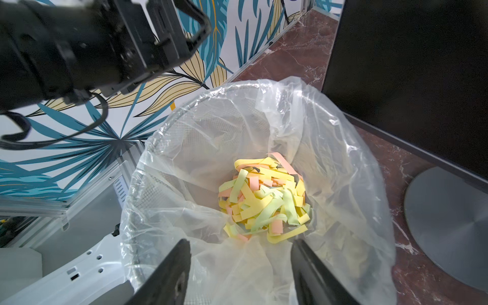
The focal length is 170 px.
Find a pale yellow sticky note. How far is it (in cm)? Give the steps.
Position in the image: (273, 239)
Opposite edges: (267, 239), (307, 229)
Size in pixels = sqrt((307 - 267)**2 + (239 - 229)**2) = 41 px
Physical size ~ 6.7 cm
Distance from the camera = focal length * physical size / size in pixels = 170 * 6.7 / 41 = 27.8 cm
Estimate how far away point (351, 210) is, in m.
0.145
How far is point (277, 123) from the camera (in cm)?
20.3
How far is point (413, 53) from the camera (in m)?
0.138
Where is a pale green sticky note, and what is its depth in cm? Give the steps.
Position in the image: (243, 173)
Opposite edges: (231, 202), (244, 169)
Size in pixels = sqrt((244 - 231)**2 + (202 - 169)**2) = 35 px
Physical size ~ 7.2 cm
Distance from the camera = focal length * physical size / size in pixels = 170 * 7.2 / 35 = 35.0 cm
